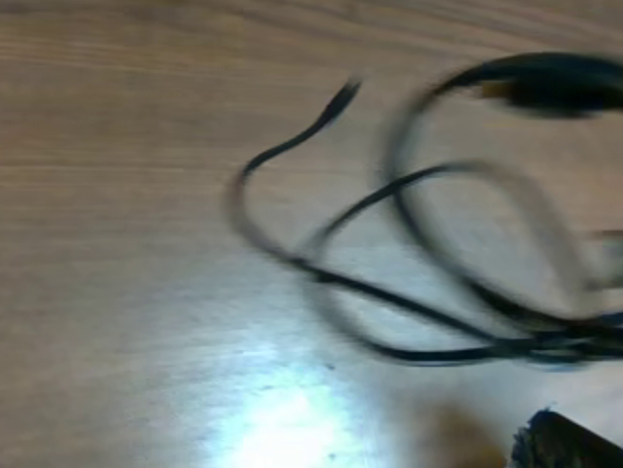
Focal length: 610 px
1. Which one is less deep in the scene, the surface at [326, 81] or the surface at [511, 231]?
the surface at [326, 81]
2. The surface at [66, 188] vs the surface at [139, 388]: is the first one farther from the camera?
no
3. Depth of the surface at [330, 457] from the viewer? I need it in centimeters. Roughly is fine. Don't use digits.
thirty-nine centimetres
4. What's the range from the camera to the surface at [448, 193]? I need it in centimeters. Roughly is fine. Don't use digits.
thirty-eight centimetres
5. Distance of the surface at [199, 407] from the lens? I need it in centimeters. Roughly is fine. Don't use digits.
thirty-three centimetres
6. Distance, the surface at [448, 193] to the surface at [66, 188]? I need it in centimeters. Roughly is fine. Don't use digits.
twenty-two centimetres
